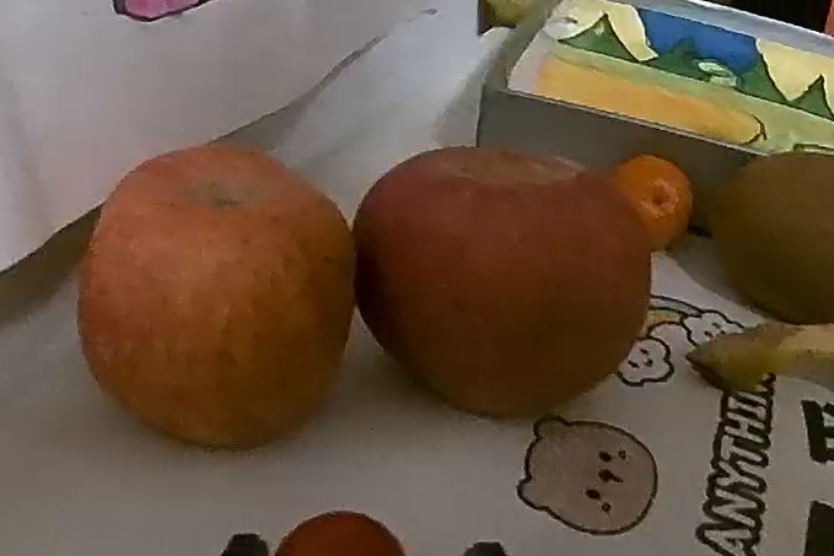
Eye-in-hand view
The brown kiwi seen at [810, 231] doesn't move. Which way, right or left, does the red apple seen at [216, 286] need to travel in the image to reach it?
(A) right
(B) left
(A)
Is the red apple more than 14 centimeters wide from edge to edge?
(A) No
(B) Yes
(A)
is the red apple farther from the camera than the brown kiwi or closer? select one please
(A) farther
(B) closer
(B)
